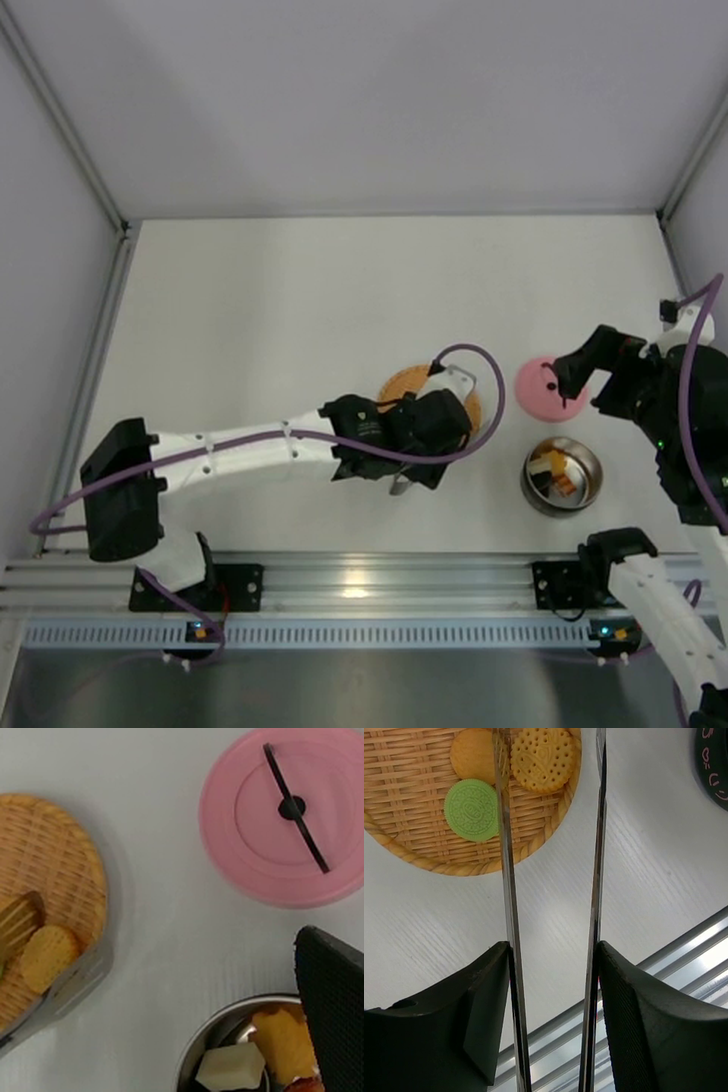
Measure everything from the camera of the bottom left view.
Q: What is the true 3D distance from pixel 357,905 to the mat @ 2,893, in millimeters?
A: 253 mm
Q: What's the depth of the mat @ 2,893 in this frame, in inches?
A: 17.4 in
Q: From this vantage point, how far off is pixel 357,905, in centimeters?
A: 37.4 cm
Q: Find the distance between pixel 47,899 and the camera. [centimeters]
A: 42.9 cm
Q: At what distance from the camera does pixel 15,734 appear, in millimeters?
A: 466 mm
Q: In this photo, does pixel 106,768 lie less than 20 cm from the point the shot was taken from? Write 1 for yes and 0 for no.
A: 0
